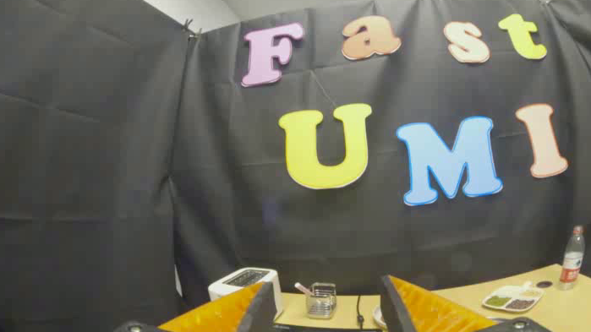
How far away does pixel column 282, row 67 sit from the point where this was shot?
1.148 meters.
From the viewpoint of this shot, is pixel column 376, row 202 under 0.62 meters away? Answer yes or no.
No.
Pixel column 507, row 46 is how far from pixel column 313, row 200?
1.163 meters.
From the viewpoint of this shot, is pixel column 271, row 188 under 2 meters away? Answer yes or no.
Yes.
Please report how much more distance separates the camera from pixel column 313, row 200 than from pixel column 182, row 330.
0.897 meters.
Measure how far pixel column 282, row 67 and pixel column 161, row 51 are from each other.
0.670 meters.
